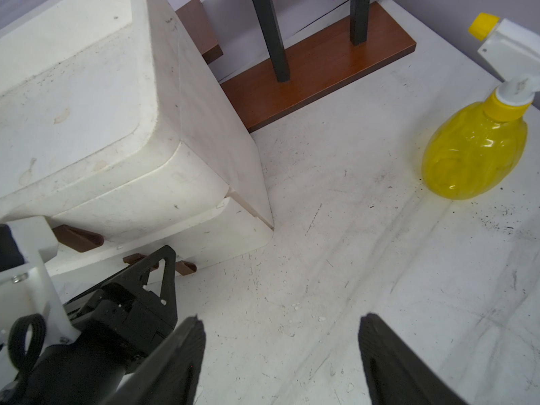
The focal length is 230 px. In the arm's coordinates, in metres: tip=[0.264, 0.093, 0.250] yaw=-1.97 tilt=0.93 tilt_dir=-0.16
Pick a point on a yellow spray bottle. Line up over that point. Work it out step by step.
Yellow spray bottle: at (474, 147)
Spot straight below the gripper: (335, 316)
Error right in the picture ≈ 0.169 m
Error up in the picture ≈ 0.153 m
Picture right, in the arm's axes = (cos(yaw), sin(yaw)) = (cos(-1.97), sin(-1.97)) = (-0.389, -0.921)
Picture up, in the arm's axes = (-sin(yaw), cos(yaw)) = (0.921, -0.389)
Move = error right × picture right + error up × picture up = 0.169 × (-0.389, -0.921) + 0.153 × (0.921, -0.389) = (0.075, -0.215) m
Target = tip + move = (0.264, 0.093) + (0.075, -0.215) = (0.339, -0.122) m
Length of the move = √(0.075² + (-0.215)²) = 0.228 m
Lined up before the move (within 0.02 m)? 0.228 ≥ 0.02, so no
